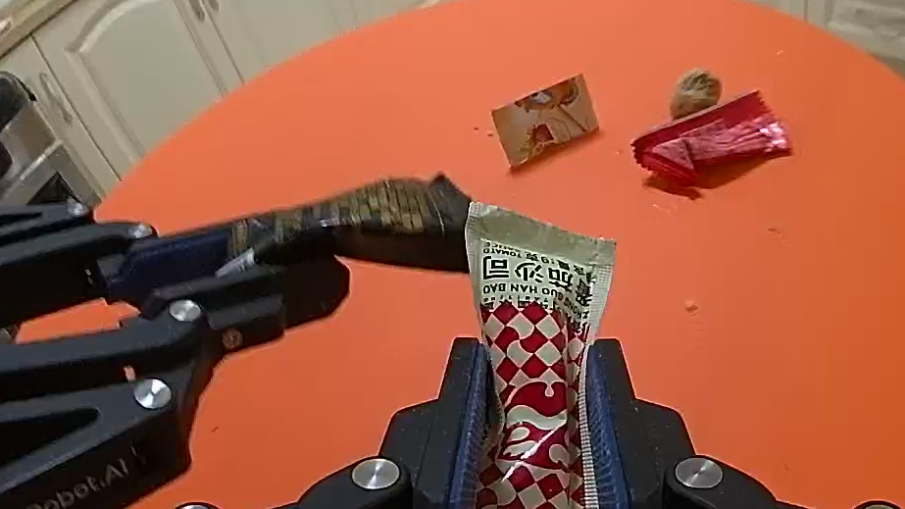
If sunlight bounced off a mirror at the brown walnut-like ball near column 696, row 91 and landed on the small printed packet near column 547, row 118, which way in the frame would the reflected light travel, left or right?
Left
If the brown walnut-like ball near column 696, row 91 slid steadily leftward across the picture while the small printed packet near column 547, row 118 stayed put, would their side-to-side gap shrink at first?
Yes
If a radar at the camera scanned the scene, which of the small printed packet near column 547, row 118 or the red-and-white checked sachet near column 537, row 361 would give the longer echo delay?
The small printed packet
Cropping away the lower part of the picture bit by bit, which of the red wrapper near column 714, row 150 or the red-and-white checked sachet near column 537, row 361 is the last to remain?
The red wrapper
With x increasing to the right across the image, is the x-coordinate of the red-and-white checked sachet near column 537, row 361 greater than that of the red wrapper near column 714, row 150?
No
